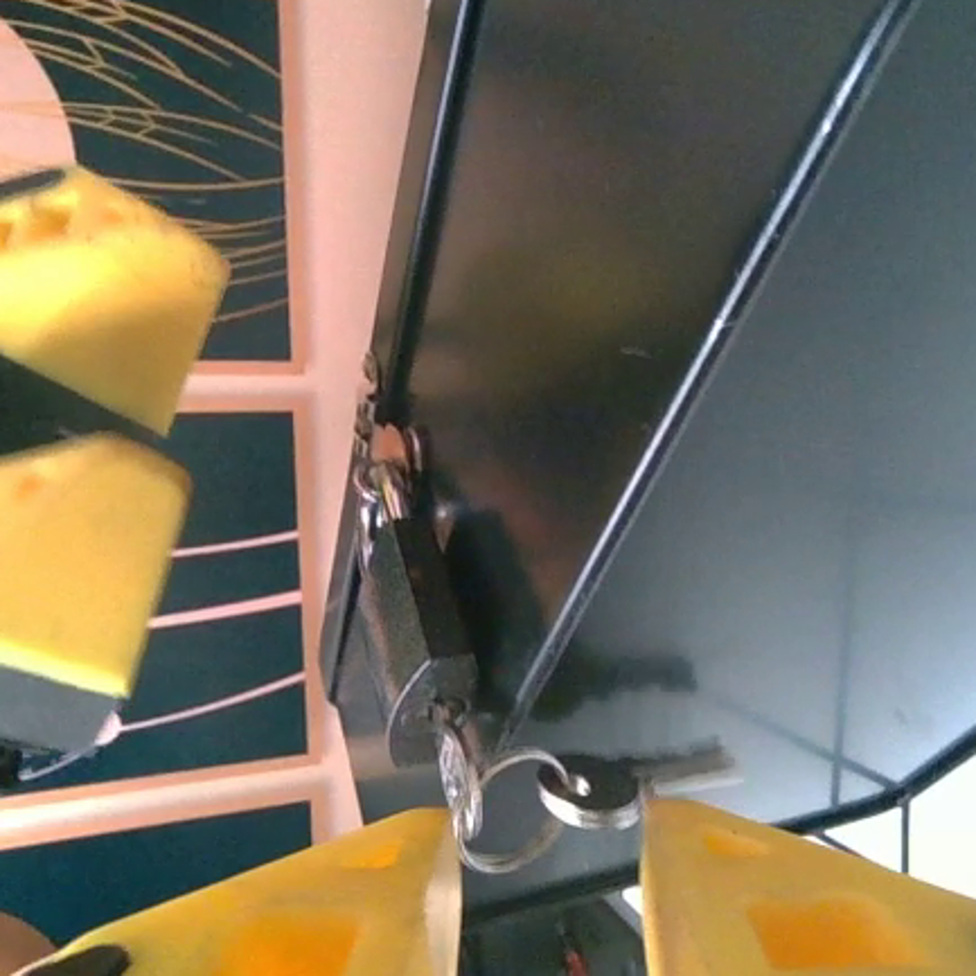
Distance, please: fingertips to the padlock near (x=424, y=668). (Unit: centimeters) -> 4.1
